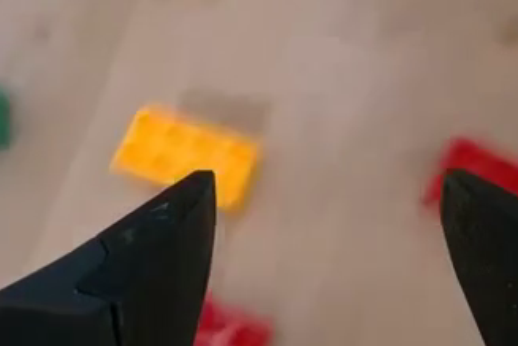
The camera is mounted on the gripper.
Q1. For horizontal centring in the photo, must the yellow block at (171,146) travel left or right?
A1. Right.

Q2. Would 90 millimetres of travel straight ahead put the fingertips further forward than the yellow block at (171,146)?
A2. No.

